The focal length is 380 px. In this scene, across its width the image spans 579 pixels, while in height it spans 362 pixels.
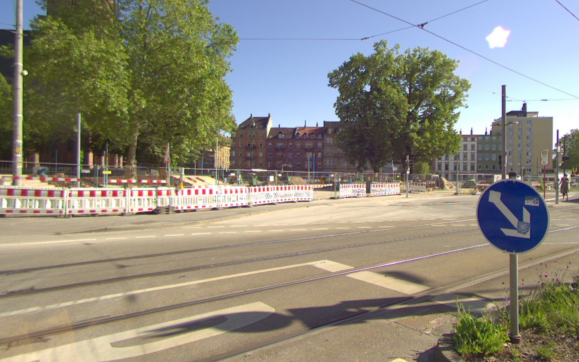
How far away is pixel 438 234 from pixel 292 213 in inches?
287

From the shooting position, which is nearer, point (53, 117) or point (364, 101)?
point (53, 117)

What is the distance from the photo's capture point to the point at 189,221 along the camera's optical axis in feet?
41.9

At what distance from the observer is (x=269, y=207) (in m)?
18.5

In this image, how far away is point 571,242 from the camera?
331 inches

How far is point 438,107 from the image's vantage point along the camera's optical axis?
2080 inches

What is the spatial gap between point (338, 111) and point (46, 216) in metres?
49.5

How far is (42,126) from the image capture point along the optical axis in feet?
95.3

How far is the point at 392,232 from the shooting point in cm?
974

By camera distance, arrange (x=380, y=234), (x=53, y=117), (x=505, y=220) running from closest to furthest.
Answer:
(x=505, y=220)
(x=380, y=234)
(x=53, y=117)

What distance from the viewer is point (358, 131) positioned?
55211mm

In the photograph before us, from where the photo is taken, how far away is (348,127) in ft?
189

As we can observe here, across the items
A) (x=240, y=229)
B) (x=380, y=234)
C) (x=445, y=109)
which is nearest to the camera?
(x=380, y=234)

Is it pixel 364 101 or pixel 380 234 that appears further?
pixel 364 101

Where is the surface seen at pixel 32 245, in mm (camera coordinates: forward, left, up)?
(8289, 5353, -1286)

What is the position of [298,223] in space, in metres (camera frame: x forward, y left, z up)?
(11.93, -0.29, -1.29)

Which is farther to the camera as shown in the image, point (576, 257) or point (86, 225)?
point (86, 225)

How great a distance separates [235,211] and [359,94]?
132ft

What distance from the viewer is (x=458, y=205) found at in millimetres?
19174

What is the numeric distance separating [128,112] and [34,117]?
21.6 feet

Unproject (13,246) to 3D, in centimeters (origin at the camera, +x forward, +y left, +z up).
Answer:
(811, 560, -128)

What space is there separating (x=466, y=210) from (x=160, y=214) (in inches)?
507

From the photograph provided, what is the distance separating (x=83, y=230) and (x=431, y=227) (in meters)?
9.81
